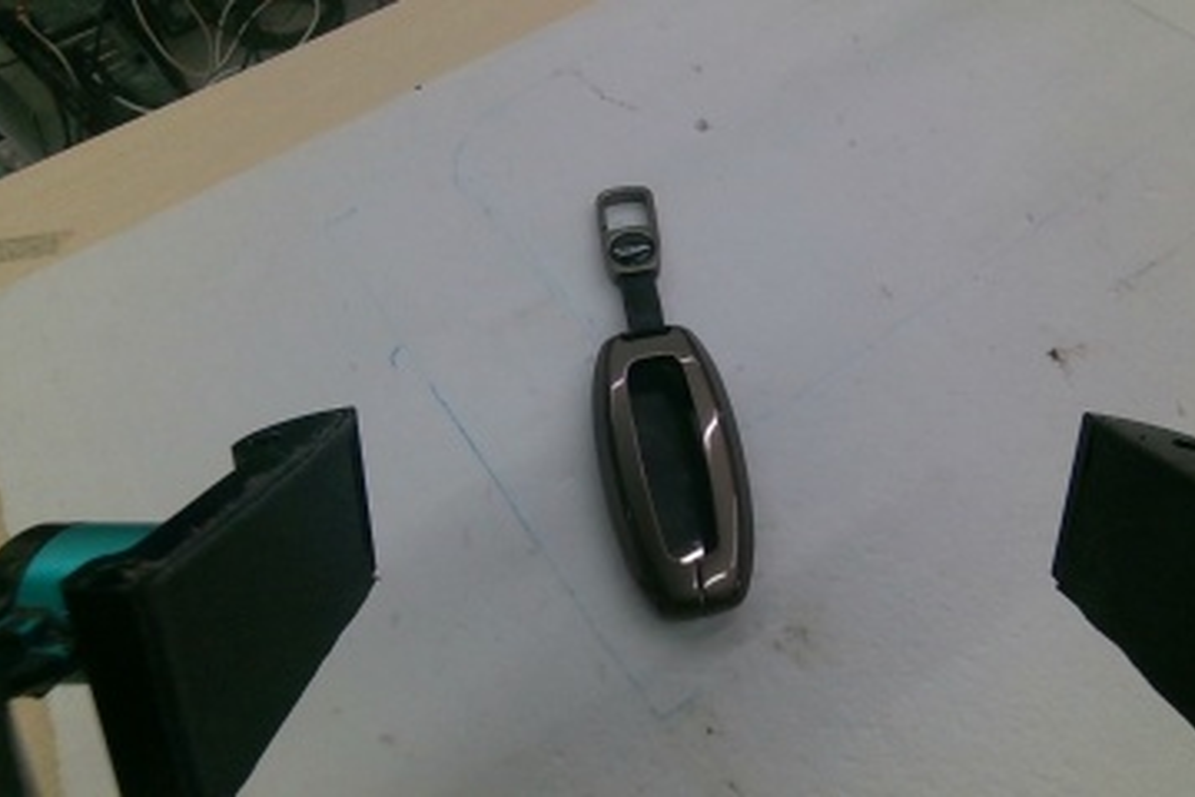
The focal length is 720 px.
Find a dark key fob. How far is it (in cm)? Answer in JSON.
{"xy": [662, 410], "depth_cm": 21.2}
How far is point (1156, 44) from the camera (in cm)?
30.0
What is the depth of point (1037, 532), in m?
0.207
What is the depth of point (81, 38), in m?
1.143
